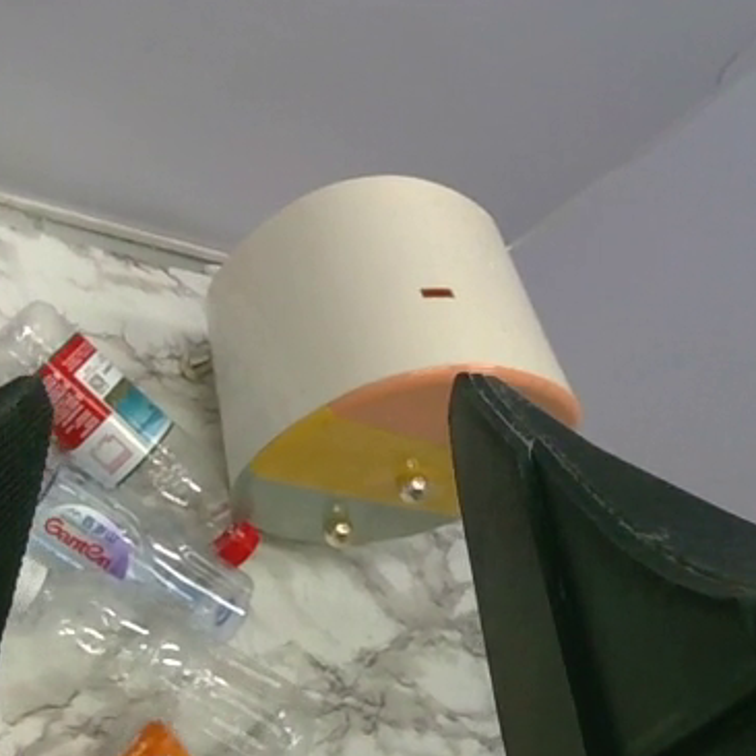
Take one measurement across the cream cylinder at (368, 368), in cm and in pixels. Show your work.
Physical size ≈ 26.5 cm
Opposite edges: (293, 203), (438, 523)
Size in the image = √((438 − 293)² + (523 − 203)²) = 351 px
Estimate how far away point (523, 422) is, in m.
0.119
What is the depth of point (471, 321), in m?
0.562
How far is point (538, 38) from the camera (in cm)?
73.4
